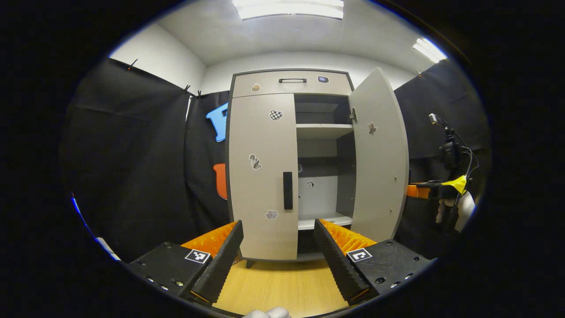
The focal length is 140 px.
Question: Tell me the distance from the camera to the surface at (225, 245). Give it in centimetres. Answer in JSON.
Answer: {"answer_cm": 8.7}

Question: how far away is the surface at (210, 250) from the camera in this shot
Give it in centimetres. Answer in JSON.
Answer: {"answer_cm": 7.6}

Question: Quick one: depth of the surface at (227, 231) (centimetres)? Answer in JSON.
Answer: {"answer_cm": 11.8}

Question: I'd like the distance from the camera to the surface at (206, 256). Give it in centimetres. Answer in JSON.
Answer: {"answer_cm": 6.0}

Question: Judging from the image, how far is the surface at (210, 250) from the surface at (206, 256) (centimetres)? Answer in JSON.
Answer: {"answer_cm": 1.9}

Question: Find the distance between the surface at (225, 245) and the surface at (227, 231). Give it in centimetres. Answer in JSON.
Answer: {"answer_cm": 3.2}

